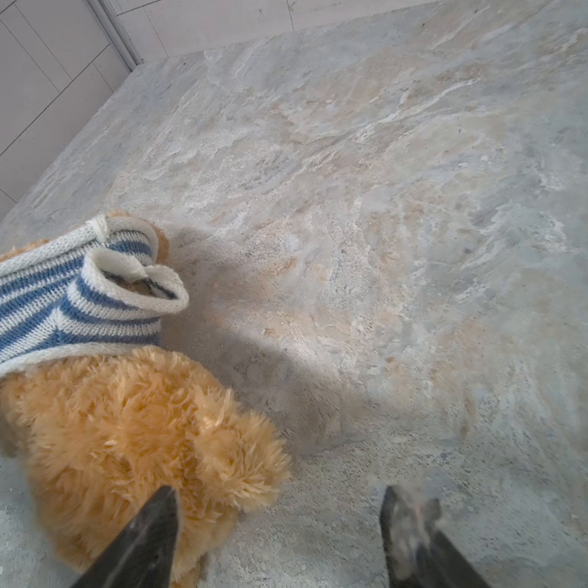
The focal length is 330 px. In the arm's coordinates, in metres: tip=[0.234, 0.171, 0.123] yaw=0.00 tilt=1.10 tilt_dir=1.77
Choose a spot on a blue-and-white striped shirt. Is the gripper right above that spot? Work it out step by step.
Blue-and-white striped shirt: pixel (49, 305)
Going straight down, the gripper lands at: (344, 530)
Offset right in the image ≈ -0.124 m
Offset up in the image ≈ 0.094 m
Image right, in the arm's axes = (cos(yaw), sin(yaw)) = (cos(0.00), sin(0.00)) = (1.000, 0.000)
Image up, in the arm's axes = (-sin(yaw), cos(yaw)) = (0.000, 1.000)
Move = offset right * image right + offset up * image up = -0.124 * (1.000, 0.000) + 0.094 * (0.000, 1.000) = (-0.124, 0.094) m
New position = tip + move = (0.234, 0.171) + (-0.124, 0.094) = (0.110, 0.265) m
Distance to move = sqrt((-0.124)^2 + 0.094^2) = 0.156 m
Lined up (within 0.02 m)? 0.156 >= 0.02, so no
